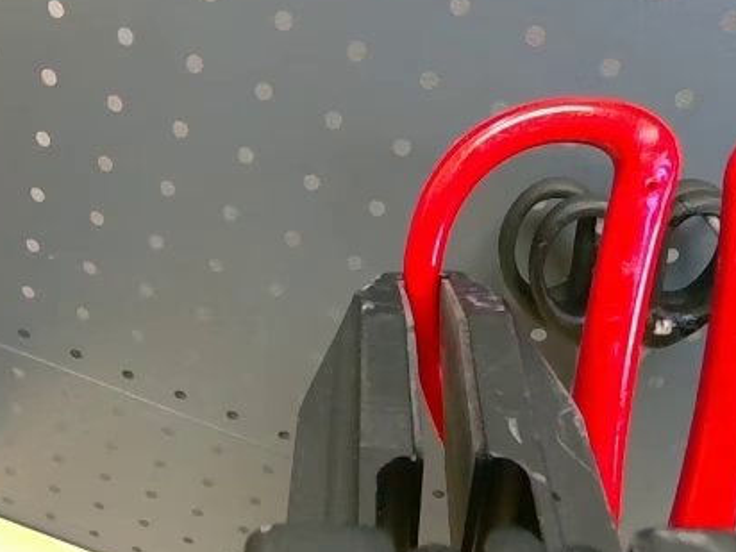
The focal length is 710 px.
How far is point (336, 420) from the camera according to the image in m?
0.086

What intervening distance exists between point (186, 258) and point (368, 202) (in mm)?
76

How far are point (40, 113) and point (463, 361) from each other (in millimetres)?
209

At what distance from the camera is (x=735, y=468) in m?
0.106

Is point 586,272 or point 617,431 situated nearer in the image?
point 617,431

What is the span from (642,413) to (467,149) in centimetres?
19.7

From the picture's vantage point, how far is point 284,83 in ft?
0.739

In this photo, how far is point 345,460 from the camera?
79 millimetres

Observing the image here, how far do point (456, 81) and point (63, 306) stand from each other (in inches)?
7.28

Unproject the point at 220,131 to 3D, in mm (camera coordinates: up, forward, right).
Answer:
(49, 238, -50)

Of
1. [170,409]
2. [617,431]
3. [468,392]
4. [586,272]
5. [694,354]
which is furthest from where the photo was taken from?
[170,409]

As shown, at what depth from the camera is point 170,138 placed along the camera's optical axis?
0.796 feet

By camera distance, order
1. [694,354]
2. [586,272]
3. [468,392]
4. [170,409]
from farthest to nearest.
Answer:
[170,409], [694,354], [586,272], [468,392]

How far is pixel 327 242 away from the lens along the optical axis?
25.3 centimetres

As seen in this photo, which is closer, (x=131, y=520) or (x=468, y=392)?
(x=468, y=392)

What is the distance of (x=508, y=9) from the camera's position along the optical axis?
203 millimetres

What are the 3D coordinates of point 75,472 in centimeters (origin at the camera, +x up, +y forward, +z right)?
(-9.6, 34.5, -14.3)

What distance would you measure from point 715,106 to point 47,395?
29.3cm

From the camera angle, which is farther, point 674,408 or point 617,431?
point 674,408

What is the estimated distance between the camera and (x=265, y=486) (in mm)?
327

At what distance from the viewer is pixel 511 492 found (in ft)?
0.256

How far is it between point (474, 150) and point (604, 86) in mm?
119

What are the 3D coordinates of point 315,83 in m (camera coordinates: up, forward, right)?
(0.062, 0.224, -0.017)
